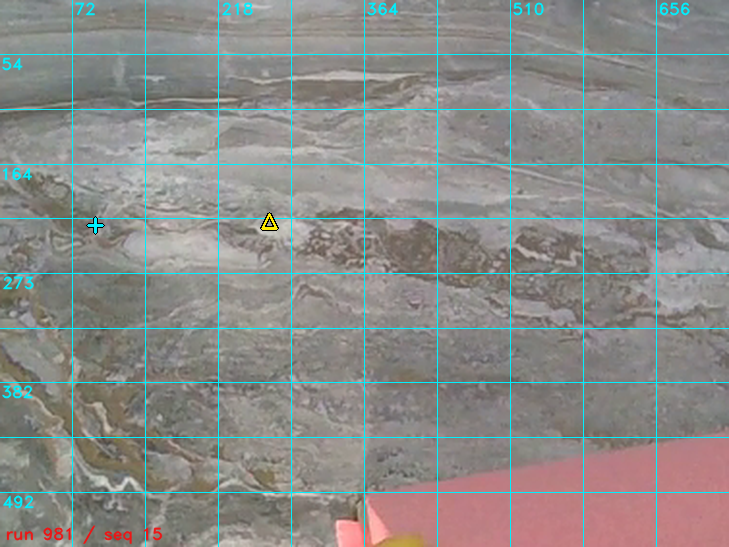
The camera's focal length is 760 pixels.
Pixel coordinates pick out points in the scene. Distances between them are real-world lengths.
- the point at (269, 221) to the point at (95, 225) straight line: 2.0 inches
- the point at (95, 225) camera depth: 9.3 inches
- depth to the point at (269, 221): 9.8 inches
